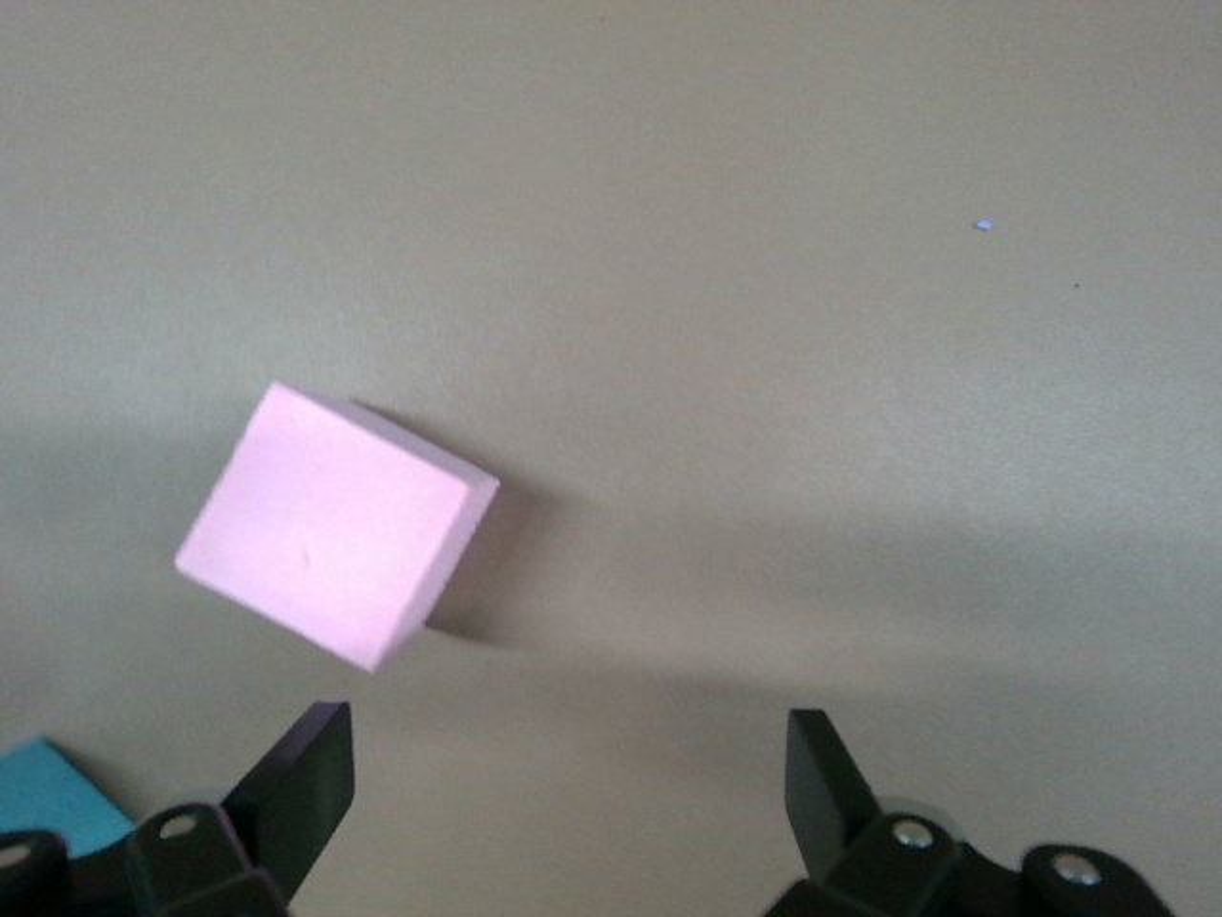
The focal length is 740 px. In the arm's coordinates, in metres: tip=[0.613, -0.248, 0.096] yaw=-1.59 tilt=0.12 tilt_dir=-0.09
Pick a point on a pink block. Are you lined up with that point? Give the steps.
Pink block: at (337, 524)
Going straight down, the gripper lands at: (586, 649)
Error right in the picture ~ -0.067 m
Error up in the picture ~ 0.049 m
Picture right, in the arm's axes = (cos(yaw), sin(yaw)) = (cos(-1.59), sin(-1.59)) = (-0.019, -1.000)
Picture up, in the arm's axes = (-sin(yaw), cos(yaw)) = (1.000, -0.019)
Move = error right * picture right + error up * picture up = -0.067 * (-0.019, -1.000) + 0.049 * (1.000, -0.019) = (0.050, 0.066) m
Target = tip + move = (0.613, -0.248) + (0.050, 0.066) = (0.663, -0.182) m
Length of the move = sqrt(0.050**2 + 0.066**2) = 0.083 m
Lined up (within 0.02 m)? 0.083 >= 0.02, so no
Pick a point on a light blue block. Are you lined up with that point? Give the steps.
Light blue block: at (48, 793)
Going straight down, the gripper lands at: (586, 649)
Error right in the picture ~ -0.183 m
Error up in the picture ~ -0.043 m
Picture right, in the arm's axes = (cos(yaw), sin(yaw)) = (cos(-1.59), sin(-1.59)) = (-0.019, -1.000)
Picture up, in the arm's axes = (-sin(yaw), cos(yaw)) = (1.000, -0.019)
Move = error right * picture right + error up * picture up = -0.183 * (-0.019, -1.000) + (-0.043) * (1.000, -0.019) = (-0.040, 0.184) m
Target = tip + move = (0.613, -0.248) + (-0.040, 0.184) = (0.573, -0.064) m
Length of the move = sqrt((-0.040)**2 + 0.184**2) = 0.188 m
Lined up (within 0.02 m)? 0.188 >= 0.02, so no
